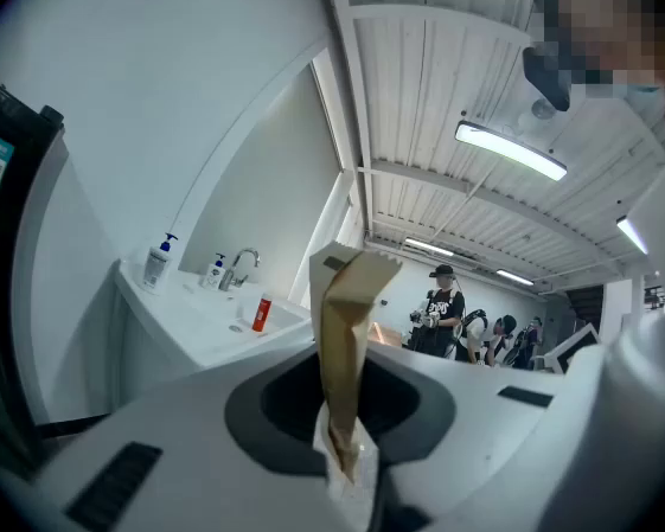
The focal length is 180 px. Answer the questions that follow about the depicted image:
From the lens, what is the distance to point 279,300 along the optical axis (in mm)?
1248

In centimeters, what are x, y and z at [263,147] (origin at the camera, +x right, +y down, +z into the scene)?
(-43.8, -74.3, 95.1)

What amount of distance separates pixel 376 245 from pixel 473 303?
3.098m

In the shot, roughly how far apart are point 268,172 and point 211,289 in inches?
33.03

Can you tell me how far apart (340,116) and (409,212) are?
2.491 meters

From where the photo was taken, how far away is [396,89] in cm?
120.4

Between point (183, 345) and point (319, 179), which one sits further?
point (319, 179)

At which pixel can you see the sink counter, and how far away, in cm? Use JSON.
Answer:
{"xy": [184, 328], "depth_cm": 35.4}

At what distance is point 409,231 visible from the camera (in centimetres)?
375.0

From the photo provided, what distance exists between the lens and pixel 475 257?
12.377ft

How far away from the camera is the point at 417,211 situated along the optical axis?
3.203 m

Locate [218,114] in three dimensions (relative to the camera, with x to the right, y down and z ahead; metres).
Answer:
(-0.453, -0.588, 0.492)

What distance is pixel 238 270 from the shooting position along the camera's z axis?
1.162 m

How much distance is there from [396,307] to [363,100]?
176.10 inches

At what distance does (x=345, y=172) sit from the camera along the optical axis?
7.489 feet

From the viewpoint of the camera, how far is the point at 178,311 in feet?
1.411

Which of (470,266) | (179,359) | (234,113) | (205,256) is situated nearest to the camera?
(179,359)

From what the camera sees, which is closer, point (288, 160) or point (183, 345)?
point (183, 345)
